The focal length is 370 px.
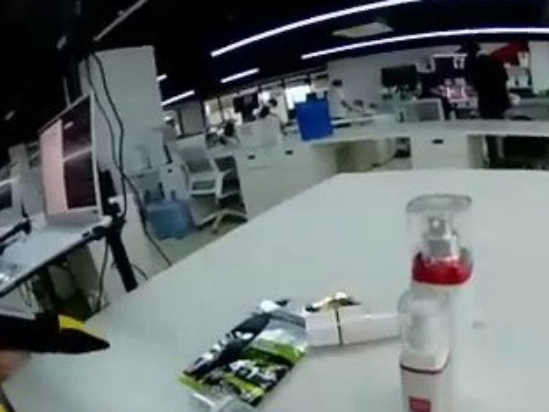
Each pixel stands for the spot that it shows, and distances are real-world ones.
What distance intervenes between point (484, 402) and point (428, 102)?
3.726 meters

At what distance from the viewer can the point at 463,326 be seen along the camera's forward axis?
0.204 meters

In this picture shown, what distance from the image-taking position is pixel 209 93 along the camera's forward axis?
570.7 centimetres

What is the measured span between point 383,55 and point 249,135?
3208mm

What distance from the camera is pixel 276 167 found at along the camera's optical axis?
3.029 meters

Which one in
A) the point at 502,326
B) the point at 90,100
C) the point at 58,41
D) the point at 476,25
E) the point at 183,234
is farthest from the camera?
the point at 476,25

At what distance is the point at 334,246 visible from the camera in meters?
0.626

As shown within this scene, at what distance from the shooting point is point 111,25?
3798 mm

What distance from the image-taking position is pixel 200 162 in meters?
3.643

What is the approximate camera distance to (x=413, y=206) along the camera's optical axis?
216mm

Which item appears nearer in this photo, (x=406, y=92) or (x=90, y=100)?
(x=90, y=100)

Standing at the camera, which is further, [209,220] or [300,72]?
[300,72]

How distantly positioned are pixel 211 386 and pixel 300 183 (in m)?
2.652

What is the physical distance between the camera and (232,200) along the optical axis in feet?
12.308

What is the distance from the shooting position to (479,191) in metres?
0.775

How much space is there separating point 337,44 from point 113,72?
131.07 inches

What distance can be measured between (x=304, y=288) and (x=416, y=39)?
5662 millimetres

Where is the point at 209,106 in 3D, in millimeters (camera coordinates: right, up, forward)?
(-1065, 1616, 5731)

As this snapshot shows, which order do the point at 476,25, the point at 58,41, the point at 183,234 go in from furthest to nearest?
the point at 476,25 → the point at 183,234 → the point at 58,41

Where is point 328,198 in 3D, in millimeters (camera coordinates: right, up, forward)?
(141, 19, 957)

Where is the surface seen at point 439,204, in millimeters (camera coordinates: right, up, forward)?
(99, 3, 208)

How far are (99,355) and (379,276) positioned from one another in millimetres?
406

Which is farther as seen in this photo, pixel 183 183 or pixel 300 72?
pixel 300 72
